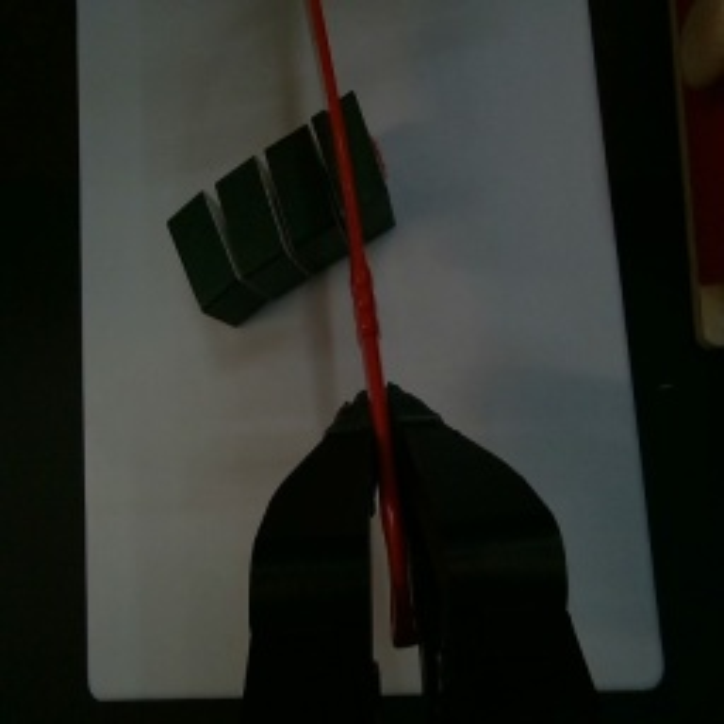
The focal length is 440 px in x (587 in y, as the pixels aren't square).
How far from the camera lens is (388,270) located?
0.705 feet

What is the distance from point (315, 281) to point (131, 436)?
0.380 ft

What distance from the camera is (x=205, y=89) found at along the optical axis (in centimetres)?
23.9

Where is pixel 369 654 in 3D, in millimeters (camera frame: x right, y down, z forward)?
(1, 35, 70)

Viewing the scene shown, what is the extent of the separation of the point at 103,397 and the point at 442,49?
22.3 centimetres

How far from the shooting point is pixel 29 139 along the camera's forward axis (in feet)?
0.843

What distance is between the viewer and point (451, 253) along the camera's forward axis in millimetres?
211

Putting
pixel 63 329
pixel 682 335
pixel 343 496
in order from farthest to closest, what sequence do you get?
pixel 63 329
pixel 682 335
pixel 343 496

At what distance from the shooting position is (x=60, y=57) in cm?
25.7

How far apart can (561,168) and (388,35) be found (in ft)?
0.327

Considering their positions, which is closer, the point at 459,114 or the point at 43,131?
the point at 459,114

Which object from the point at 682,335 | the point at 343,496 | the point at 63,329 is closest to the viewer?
the point at 343,496

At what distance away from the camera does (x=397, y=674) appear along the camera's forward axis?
20.2 cm

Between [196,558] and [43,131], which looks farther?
[43,131]

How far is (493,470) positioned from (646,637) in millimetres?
152

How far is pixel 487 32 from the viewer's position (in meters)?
0.216

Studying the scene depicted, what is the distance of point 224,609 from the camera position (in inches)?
8.55

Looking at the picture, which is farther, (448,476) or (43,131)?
(43,131)

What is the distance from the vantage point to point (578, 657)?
6.8cm

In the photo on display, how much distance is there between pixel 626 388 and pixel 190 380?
0.685 ft

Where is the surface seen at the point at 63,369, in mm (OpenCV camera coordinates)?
(-167, 3, 242)

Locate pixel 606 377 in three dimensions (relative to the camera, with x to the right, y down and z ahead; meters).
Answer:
(0.108, 0.005, 0.196)

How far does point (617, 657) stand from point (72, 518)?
0.271 m
